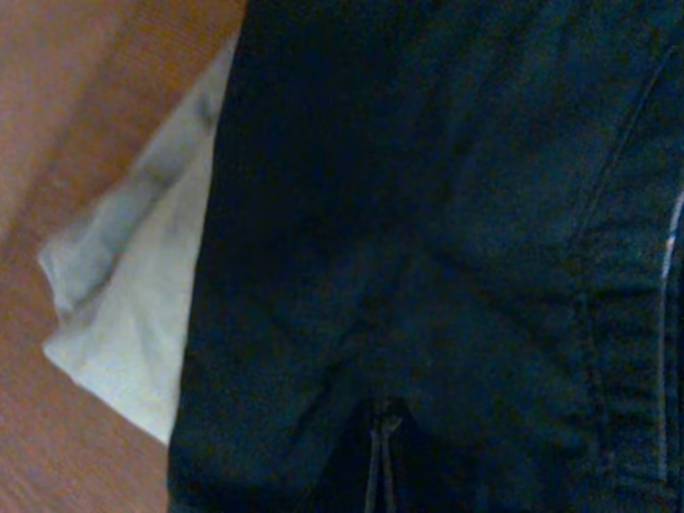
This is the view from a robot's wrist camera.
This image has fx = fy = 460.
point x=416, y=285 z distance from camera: 19.3 cm
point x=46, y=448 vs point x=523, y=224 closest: point x=523, y=224
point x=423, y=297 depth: 19.2 cm
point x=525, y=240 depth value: 18.0 cm
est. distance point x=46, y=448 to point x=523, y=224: 26.6 cm
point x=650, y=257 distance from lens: 16.9 cm
